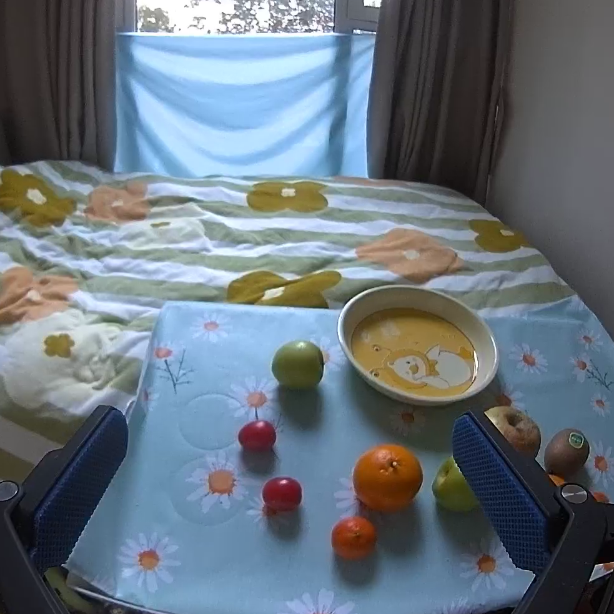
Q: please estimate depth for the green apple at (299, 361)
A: 38.6 cm
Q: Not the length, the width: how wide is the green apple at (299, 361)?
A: 5.3 cm
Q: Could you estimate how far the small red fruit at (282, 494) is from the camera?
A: 29.0 cm
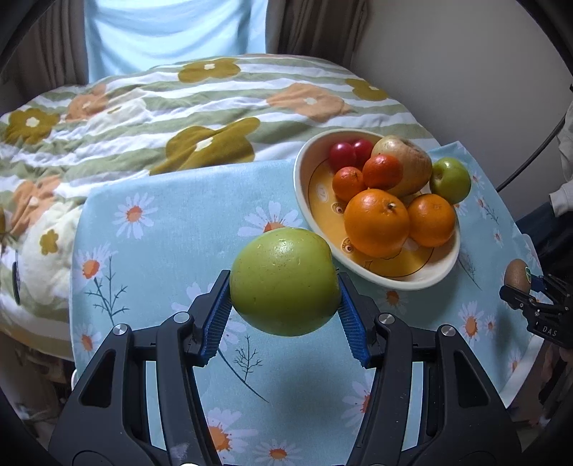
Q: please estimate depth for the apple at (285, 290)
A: 8.9 cm
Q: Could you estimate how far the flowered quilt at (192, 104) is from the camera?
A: 60.4 cm
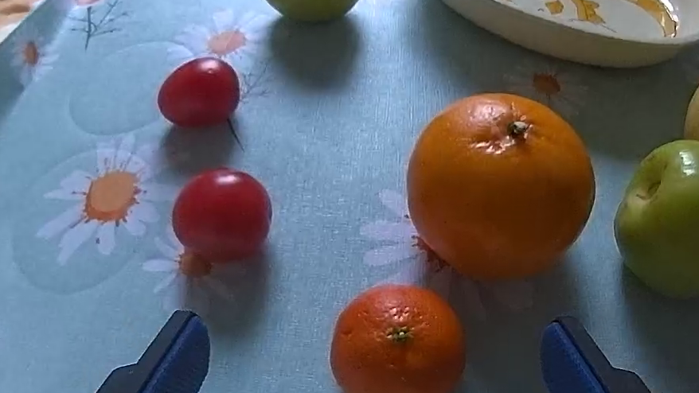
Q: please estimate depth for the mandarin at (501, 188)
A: 13.0 cm
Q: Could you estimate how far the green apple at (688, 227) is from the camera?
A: 12.9 cm
